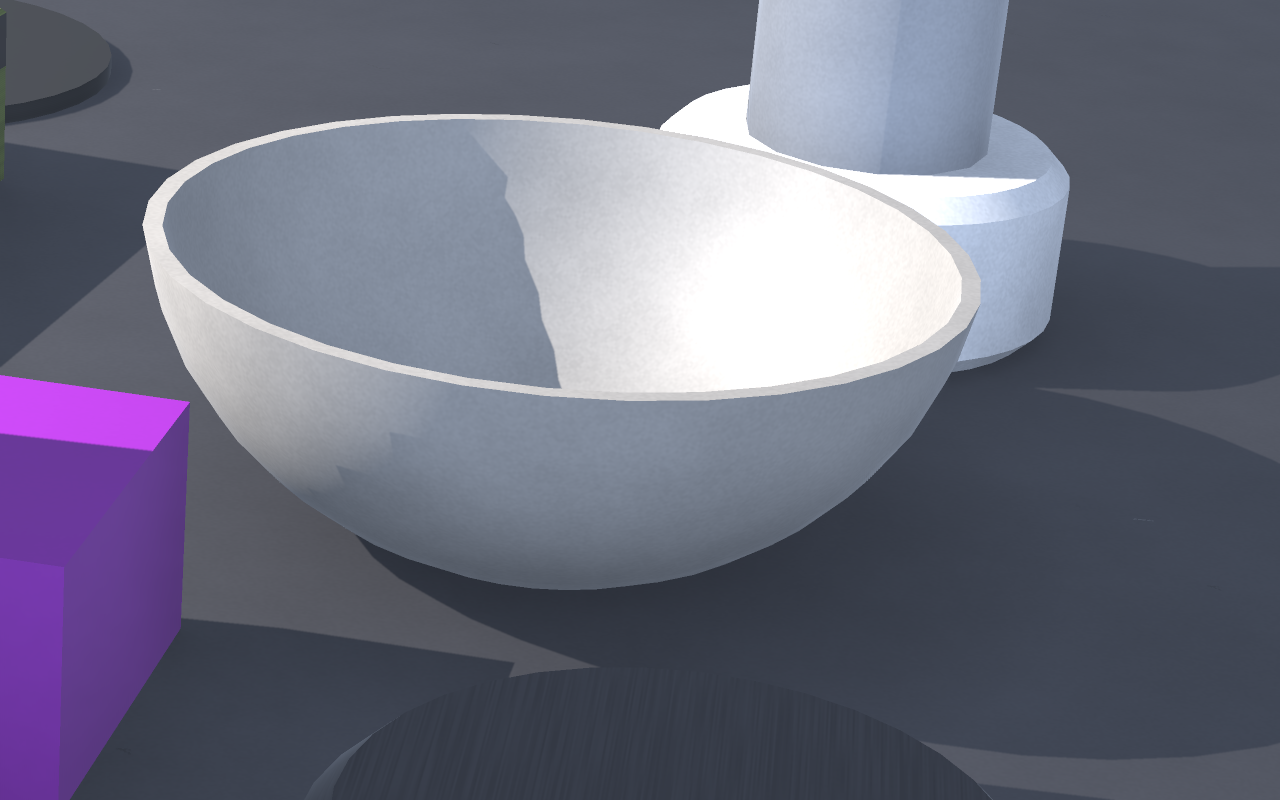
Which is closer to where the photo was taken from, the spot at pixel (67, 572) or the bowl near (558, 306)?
Pretty sure it's the spot at pixel (67, 572).
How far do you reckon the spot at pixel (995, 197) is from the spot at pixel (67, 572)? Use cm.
Somewhere around 23.4 centimetres.
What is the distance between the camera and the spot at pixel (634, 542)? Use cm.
The camera is 44.7 centimetres from the spot at pixel (634, 542).
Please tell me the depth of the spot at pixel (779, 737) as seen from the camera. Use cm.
Estimated at 36.4 centimetres.
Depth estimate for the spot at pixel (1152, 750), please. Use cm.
44.5 centimetres from the camera.
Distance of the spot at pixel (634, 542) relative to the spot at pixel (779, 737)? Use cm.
8.7 centimetres
